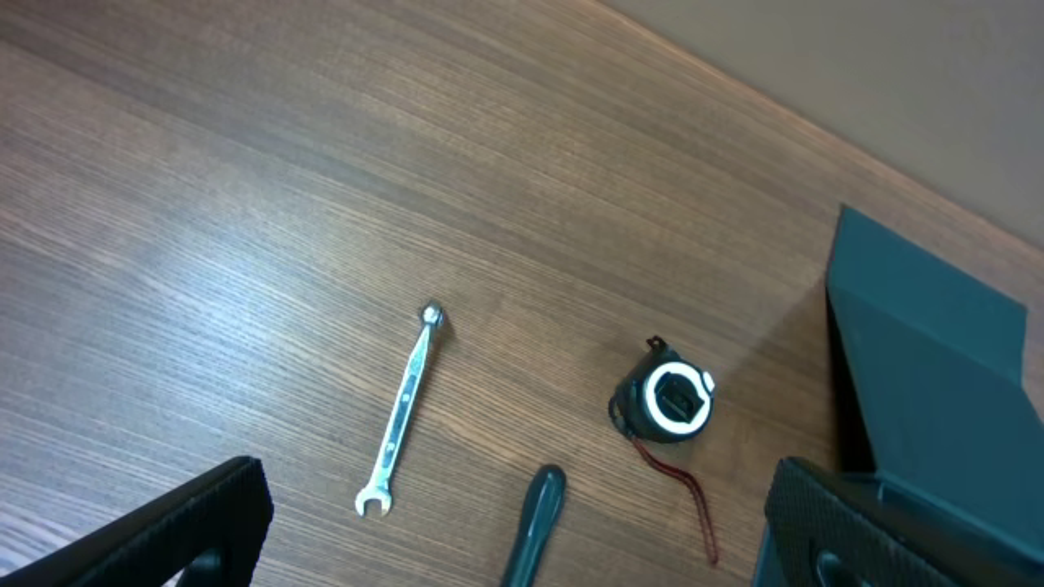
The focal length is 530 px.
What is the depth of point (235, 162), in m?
0.342
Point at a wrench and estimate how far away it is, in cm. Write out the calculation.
Position in the image: (376, 491)
Edges: (375, 498), (441, 307)
Size in pixels = √((441 − 375)² + (498 − 307)²) = 202 px
True size ≈ 12.0 cm
Depth = focal length × true size / size in pixels = 530 × 12.0 / 202 = 31.5 cm
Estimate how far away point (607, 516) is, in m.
0.335
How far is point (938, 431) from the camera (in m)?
0.349
